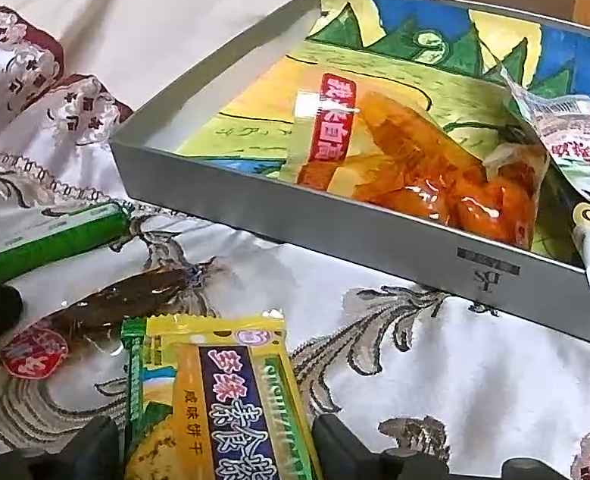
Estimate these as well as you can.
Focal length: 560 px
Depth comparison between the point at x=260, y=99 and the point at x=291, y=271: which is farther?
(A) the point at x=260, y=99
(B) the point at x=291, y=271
(A)
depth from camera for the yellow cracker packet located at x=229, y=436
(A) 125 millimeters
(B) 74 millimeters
(A)
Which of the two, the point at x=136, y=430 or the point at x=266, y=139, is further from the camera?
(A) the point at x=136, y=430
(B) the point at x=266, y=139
(B)
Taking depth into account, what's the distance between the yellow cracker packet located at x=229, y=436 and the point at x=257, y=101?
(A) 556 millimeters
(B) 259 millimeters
(B)
